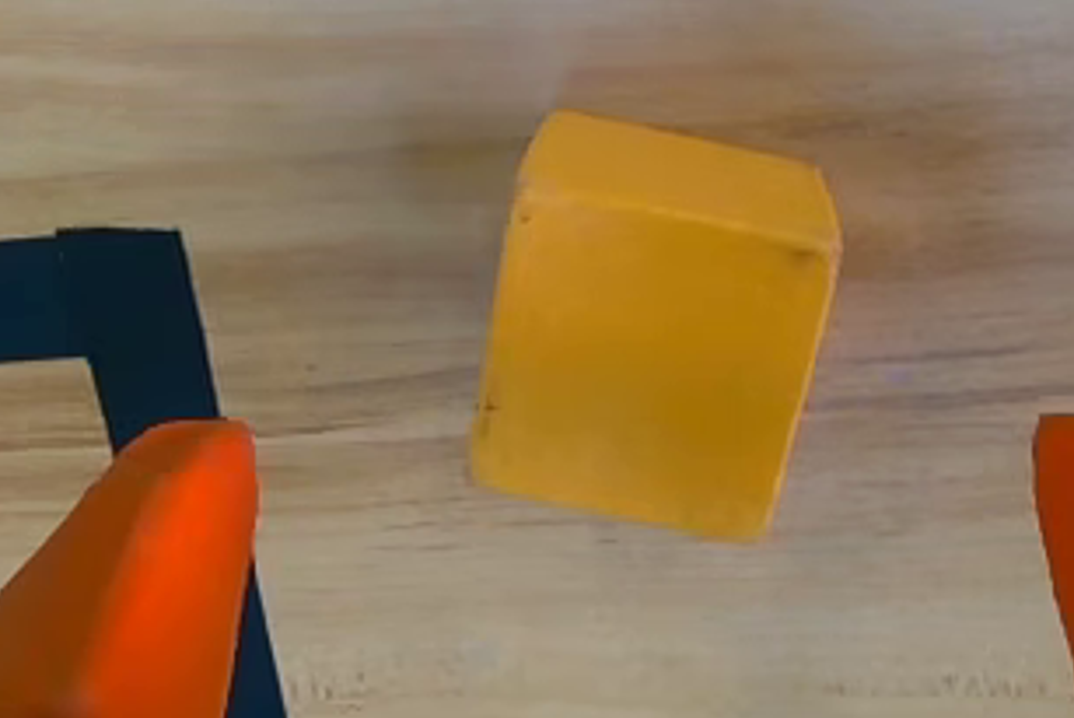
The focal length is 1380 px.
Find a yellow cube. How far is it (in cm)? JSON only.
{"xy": [673, 264], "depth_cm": 15.7}
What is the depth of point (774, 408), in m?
0.163
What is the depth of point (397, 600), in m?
0.226
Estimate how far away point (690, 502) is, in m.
0.169
